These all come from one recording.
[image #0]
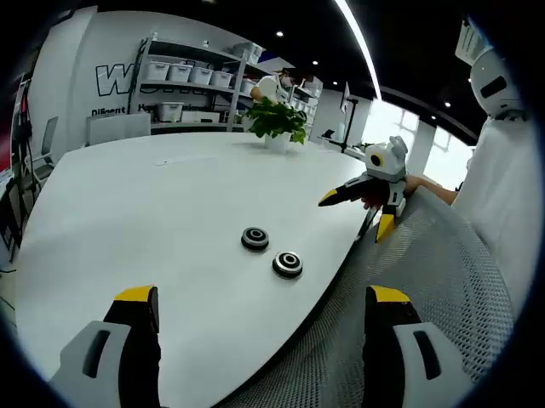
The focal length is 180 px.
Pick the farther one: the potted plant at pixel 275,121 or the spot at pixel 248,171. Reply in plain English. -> Of the potted plant at pixel 275,121 and the spot at pixel 248,171, the one with the larger depth is the potted plant at pixel 275,121.
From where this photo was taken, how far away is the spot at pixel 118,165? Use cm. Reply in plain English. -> In this image, the depth of the spot at pixel 118,165 is roughly 45.7 cm.
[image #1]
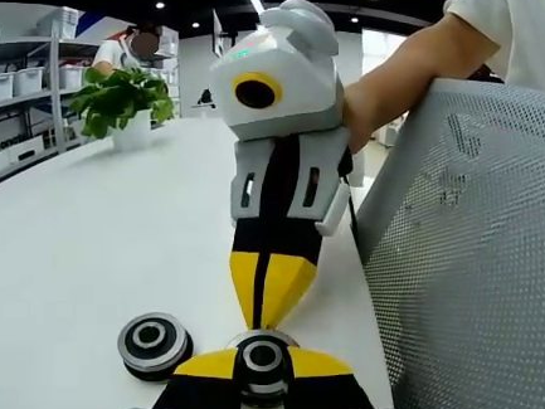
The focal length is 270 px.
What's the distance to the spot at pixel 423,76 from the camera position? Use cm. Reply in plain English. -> The estimated depth of the spot at pixel 423,76 from the camera is 23.2 cm.
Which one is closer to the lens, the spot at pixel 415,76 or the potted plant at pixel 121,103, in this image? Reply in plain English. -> Of the spot at pixel 415,76 and the potted plant at pixel 121,103, the shallower in depth is the spot at pixel 415,76.
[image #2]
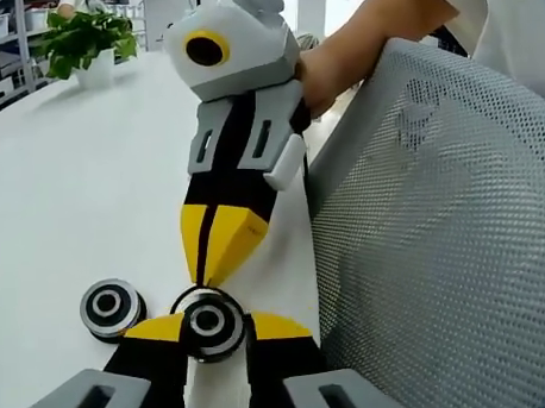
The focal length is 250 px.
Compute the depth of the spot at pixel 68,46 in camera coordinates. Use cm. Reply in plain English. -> From the lens, the spot at pixel 68,46 is about 45.4 cm away.
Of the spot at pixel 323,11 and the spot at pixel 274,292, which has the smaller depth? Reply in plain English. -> Measured from the camera, the closer of the spot at pixel 323,11 and the spot at pixel 274,292 is the spot at pixel 274,292.
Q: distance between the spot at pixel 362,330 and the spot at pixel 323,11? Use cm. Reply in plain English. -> Measured point to point, the spot at pixel 362,330 and the spot at pixel 323,11 are 581.3 cm apart.
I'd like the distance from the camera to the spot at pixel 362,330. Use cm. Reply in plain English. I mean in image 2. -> The estimated depth of the spot at pixel 362,330 from the camera is 15.7 cm.
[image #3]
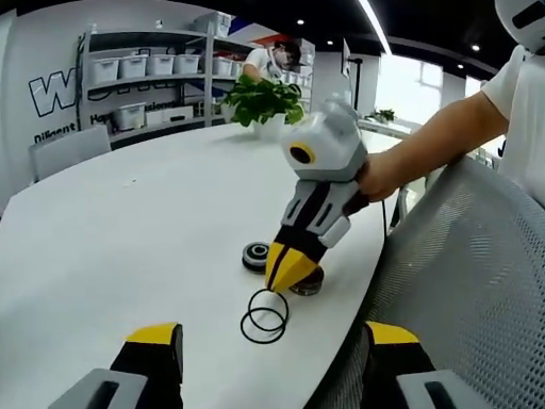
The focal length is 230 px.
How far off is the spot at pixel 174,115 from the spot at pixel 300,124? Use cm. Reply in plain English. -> The estimated distance from the spot at pixel 174,115 to the spot at pixel 300,124 is 265.0 cm.
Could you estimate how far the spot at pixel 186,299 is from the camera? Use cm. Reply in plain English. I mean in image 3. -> By my estimate, the spot at pixel 186,299 is 22.2 cm from the camera.
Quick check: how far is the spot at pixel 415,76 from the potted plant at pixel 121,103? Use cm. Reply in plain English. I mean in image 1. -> The spot at pixel 415,76 and the potted plant at pixel 121,103 are 78.5 cm apart.
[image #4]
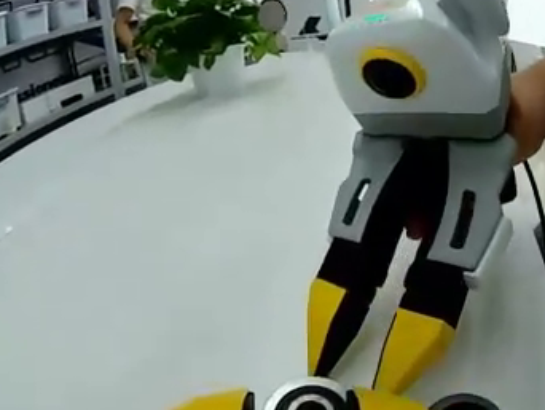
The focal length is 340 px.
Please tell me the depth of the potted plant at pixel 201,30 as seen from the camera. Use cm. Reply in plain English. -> The camera is separated from the potted plant at pixel 201,30 by 70.9 cm.
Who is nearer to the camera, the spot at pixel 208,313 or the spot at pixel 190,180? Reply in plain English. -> Depth-wise, of the spot at pixel 208,313 and the spot at pixel 190,180, the nearer is the spot at pixel 208,313.
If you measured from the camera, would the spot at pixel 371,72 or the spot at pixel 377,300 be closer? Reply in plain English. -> Looking at the spot at pixel 371,72 and the spot at pixel 377,300, the camera sits closer to the spot at pixel 371,72.
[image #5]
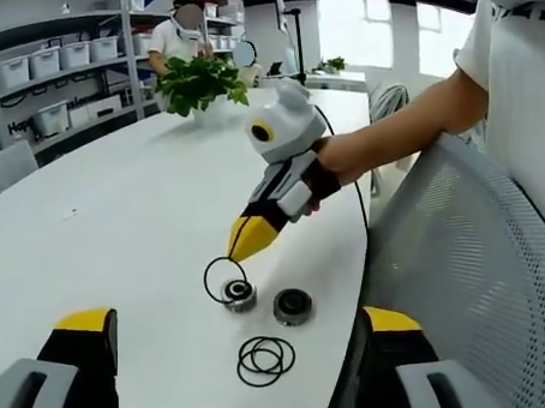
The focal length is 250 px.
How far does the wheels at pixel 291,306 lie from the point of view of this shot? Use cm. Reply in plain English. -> The wheels at pixel 291,306 have a depth from the camera of 25.9 cm.
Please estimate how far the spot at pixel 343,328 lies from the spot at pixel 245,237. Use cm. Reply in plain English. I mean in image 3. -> From the spot at pixel 343,328 to the spot at pixel 245,237 it is 19.2 cm.
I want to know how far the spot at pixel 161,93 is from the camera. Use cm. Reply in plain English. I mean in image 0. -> Measured from the camera, the spot at pixel 161,93 is 185.1 cm away.
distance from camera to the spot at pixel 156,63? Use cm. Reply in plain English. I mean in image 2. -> The spot at pixel 156,63 is at a depth of 94.5 cm.
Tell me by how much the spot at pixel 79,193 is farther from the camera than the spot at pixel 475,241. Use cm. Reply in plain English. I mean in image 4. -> Subtracting the depth of the spot at pixel 475,241 from that of the spot at pixel 79,193 gives 30.1 cm.
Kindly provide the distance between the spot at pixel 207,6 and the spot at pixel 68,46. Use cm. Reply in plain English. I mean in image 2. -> The segment joining the spot at pixel 207,6 and the spot at pixel 68,46 has a length of 75.0 cm.
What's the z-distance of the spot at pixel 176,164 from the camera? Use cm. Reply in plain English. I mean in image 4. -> The camera is separated from the spot at pixel 176,164 by 43.7 cm.
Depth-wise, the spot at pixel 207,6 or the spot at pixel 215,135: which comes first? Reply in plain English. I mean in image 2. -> From the camera's viewpoint, the closer of the spot at pixel 207,6 and the spot at pixel 215,135 is the spot at pixel 207,6.
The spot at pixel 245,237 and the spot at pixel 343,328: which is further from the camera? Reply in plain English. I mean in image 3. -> Of the spot at pixel 245,237 and the spot at pixel 343,328, the more distant from the viewpoint is the spot at pixel 245,237.
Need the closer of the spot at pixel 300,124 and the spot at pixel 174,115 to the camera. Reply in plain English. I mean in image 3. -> Looking at the spot at pixel 300,124 and the spot at pixel 174,115, the camera sits closer to the spot at pixel 300,124.
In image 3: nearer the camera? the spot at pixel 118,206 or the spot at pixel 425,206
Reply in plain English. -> Of the spot at pixel 118,206 and the spot at pixel 425,206, the camera is closer to the spot at pixel 425,206.
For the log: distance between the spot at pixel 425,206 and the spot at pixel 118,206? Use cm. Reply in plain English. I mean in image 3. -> The actual distance between the spot at pixel 425,206 and the spot at pixel 118,206 is close to 59.2 cm.
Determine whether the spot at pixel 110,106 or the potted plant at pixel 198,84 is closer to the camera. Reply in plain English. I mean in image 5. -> The spot at pixel 110,106 and the potted plant at pixel 198,84 differ in depth, and the closer of them is the potted plant at pixel 198,84.
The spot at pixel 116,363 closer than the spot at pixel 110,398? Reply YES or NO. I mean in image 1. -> NO
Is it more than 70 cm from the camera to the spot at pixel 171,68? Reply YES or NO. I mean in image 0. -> YES
